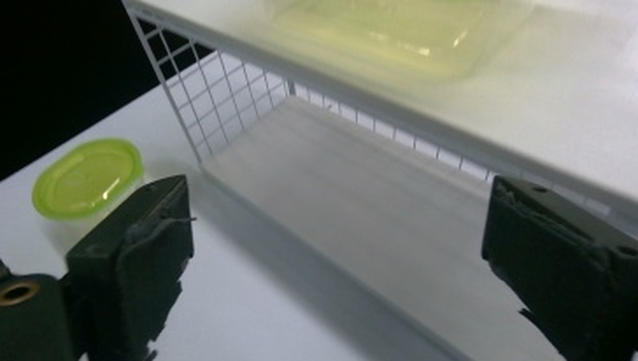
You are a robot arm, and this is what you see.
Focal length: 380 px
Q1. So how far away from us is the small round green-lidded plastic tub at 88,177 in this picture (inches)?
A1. The camera is separated from the small round green-lidded plastic tub at 88,177 by 14.6 in.

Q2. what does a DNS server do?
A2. It translates domain names into IP addresses.

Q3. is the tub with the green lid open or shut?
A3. shut

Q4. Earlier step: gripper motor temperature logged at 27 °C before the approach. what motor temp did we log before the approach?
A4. 27 °C

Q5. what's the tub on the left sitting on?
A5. a white, flat surface

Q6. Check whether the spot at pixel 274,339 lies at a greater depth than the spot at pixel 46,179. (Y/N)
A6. N

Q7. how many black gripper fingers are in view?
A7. two

